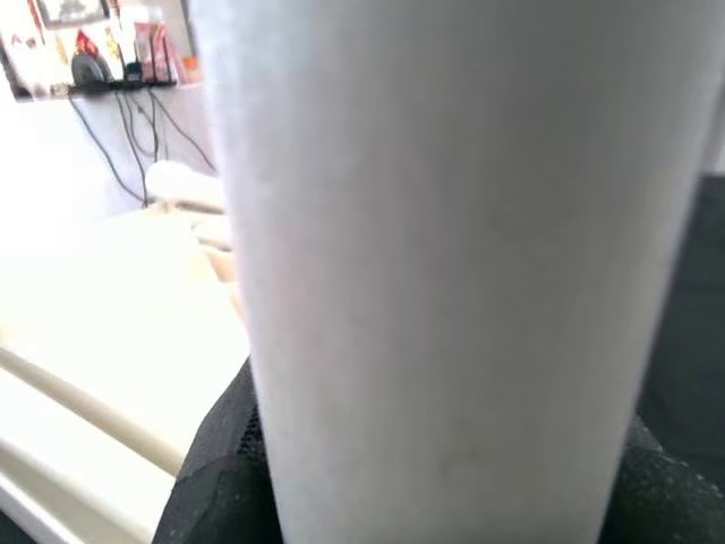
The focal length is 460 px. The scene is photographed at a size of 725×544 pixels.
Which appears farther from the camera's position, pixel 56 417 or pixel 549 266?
pixel 56 417

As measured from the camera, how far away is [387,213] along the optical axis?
4.3 cm

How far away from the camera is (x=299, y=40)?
0.040 m

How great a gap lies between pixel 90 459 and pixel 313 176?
0.594 feet

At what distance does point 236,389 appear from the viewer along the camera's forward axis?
0.073 m

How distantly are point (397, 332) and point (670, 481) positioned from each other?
4.5 centimetres

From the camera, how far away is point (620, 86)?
4.0cm

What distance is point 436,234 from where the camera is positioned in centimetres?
4.3

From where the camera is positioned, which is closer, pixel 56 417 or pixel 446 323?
pixel 446 323

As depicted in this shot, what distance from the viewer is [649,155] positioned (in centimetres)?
4.3

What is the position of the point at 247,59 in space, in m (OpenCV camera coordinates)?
(-0.011, -0.020, 0.043)

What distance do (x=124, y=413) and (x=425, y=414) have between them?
190 millimetres

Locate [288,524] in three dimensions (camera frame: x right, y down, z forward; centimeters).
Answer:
(-1.0, 3.4, 6.2)

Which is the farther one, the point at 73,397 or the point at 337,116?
the point at 73,397

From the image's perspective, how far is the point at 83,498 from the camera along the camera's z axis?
0.529 feet

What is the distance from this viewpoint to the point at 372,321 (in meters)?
0.048

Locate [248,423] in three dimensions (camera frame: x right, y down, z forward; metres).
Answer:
(-0.017, 0.023, 0.067)

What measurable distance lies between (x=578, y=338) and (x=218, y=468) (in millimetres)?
48

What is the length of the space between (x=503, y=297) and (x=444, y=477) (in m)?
0.023

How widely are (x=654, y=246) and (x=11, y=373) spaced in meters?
0.268

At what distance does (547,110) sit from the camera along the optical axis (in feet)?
0.130
